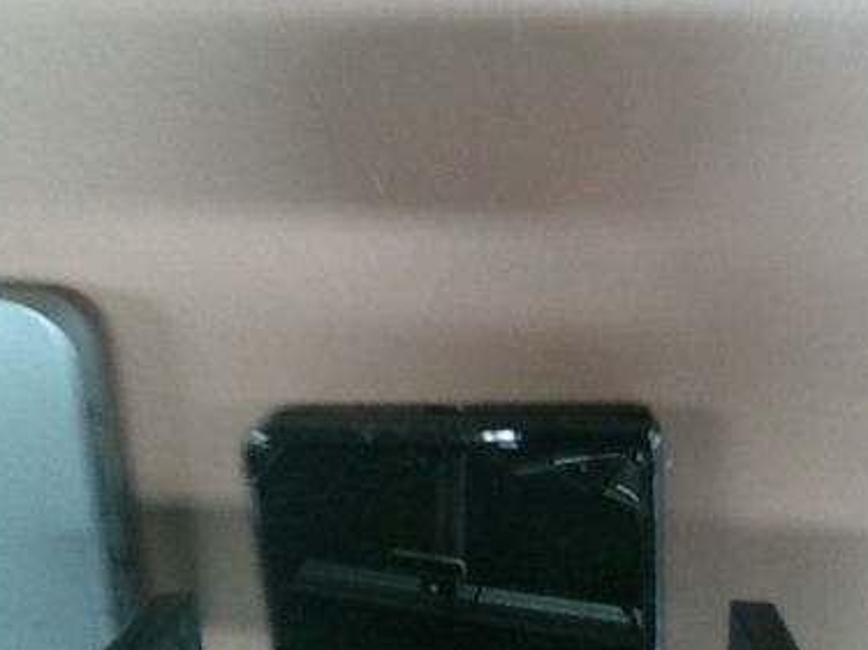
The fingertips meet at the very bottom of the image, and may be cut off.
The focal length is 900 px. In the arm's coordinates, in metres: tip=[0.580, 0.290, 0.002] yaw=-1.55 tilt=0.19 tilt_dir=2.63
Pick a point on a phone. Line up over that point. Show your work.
Phone: pixel (464, 628)
Where the gripper would land: (474, 620)
Gap right in the picture ~ 0.000 m
Gap up in the picture ~ 0.007 m
Picture right, in the arm's axes = (cos(yaw), sin(yaw)) = (cos(-1.55), sin(-1.55)) = (0.021, -1.000)
Picture up, in the arm's axes = (-sin(yaw), cos(yaw)) = (1.000, 0.021)
Move = gap right * picture right + gap up * picture up = 0.000 * (0.021, -1.000) + 0.007 * (1.000, 0.021) = (0.007, 0.000) m
New position = tip + move = (0.580, 0.290) + (0.007, 0.000) = (0.587, 0.290) m
Length of the move = sqrt(0.007**2 + 0.000**2) = 0.007 m
Lined up already (within 0.02 m)? 0.007 < 0.02, so yes
